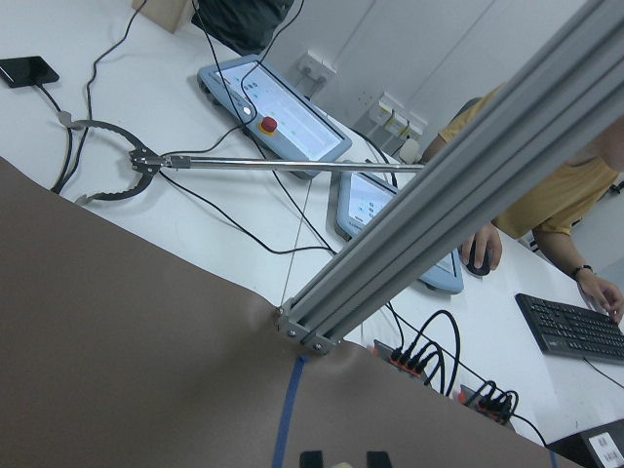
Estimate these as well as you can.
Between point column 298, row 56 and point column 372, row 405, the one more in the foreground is point column 372, row 405.
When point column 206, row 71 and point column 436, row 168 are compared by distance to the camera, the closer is point column 436, row 168.
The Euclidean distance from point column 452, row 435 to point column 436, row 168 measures 35.3cm.
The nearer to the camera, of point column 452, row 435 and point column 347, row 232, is point column 452, row 435.
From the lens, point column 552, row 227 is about 142.7cm away.
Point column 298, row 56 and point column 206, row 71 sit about 149.2cm from each other.
